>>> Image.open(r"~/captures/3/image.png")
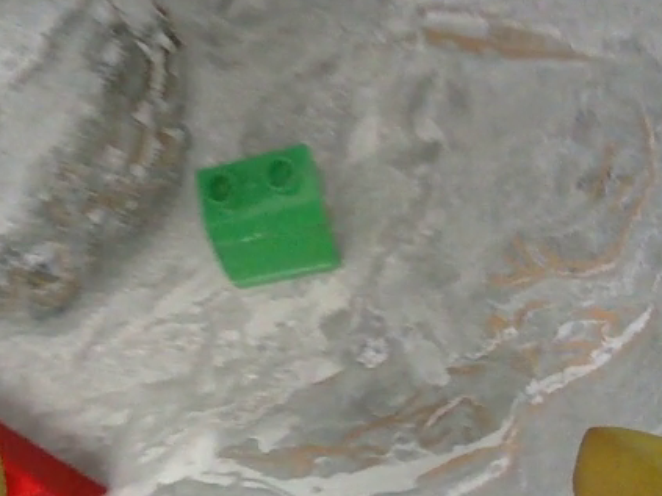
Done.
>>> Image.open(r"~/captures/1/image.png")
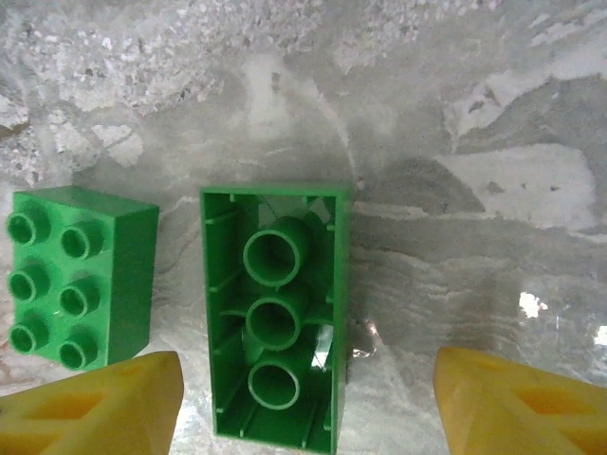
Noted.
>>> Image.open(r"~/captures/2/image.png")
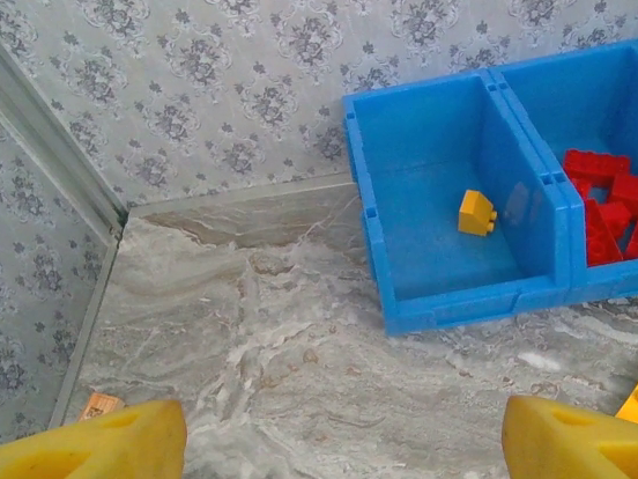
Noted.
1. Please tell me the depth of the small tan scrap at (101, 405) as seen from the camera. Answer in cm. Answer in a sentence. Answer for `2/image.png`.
Relative to the camera, the small tan scrap at (101, 405) sits at a depth of 41.2 cm.
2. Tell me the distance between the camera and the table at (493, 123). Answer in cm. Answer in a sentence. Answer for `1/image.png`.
The table at (493, 123) appears at a camera distance of 8.7 cm.
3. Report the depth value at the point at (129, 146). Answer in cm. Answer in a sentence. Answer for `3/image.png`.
Relative to the camera, the point at (129, 146) sits at a depth of 19.6 cm.
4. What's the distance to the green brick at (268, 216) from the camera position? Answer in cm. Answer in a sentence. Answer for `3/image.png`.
The green brick at (268, 216) appears at a camera distance of 15.9 cm.
